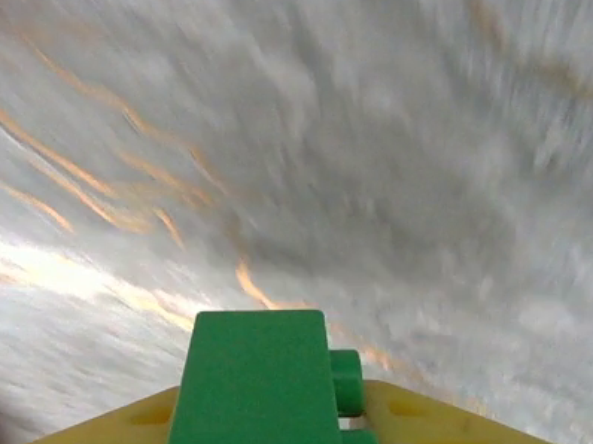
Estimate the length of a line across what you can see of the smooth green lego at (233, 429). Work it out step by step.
True size ≈ 1.9 cm
Edge pixels: (170, 429), (340, 429)
Size in pixels = 340 − 170 = 170 px
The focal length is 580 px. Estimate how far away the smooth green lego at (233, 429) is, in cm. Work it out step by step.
Distance from the camera = focal length × true size ÷ size in pixels = 580 × 1.9 ÷ 170 = 6.5 cm
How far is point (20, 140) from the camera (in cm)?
12.6
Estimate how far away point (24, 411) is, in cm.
14.3
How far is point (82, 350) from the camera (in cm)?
13.8
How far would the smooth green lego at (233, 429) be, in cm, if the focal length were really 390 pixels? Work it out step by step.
Distance from the camera = focal length × true size ÷ size in pixels = 390 × 1.9 ÷ 170 = 4.4 cm
